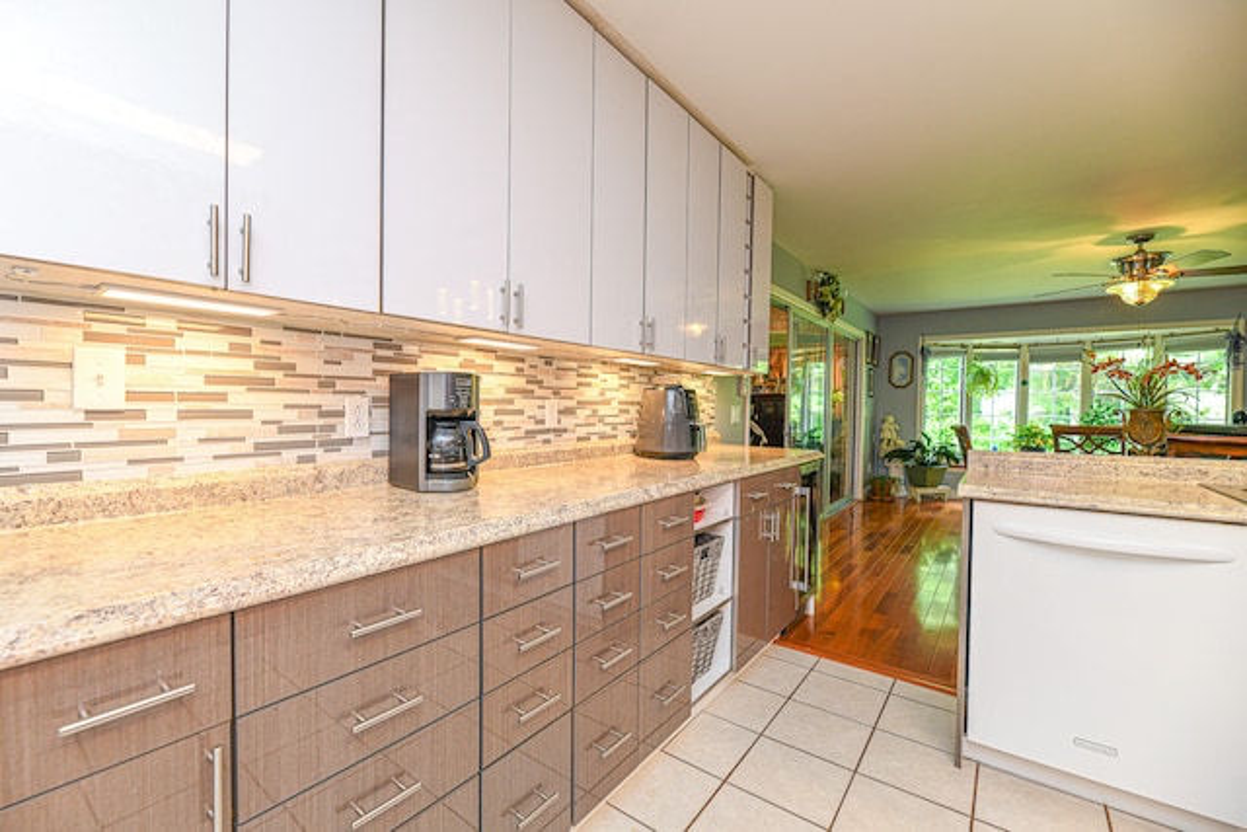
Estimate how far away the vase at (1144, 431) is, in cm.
219.1
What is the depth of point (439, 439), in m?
1.48
